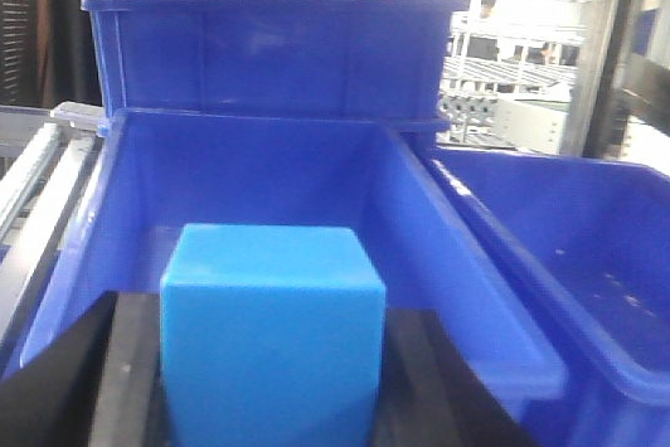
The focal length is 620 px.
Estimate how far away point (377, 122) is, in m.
0.768
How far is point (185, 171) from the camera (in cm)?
78.4
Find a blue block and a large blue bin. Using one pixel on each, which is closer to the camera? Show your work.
Blue block: at (273, 307), depth ≈ 9.6 cm
Large blue bin: at (170, 171), depth ≈ 78.3 cm
Compare the depths: 9.6 < 78.3
Closer to the camera: blue block
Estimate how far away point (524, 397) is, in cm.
38.5
